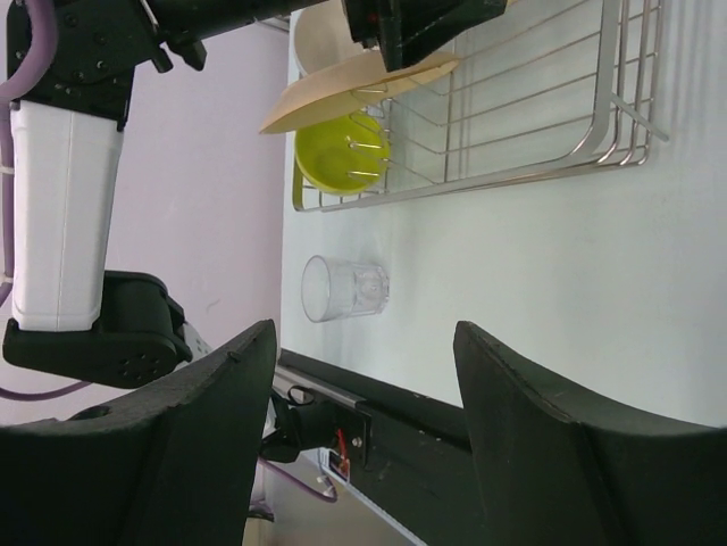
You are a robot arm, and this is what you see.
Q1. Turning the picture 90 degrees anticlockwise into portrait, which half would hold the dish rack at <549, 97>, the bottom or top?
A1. top

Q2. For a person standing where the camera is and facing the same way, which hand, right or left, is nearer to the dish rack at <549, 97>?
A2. right

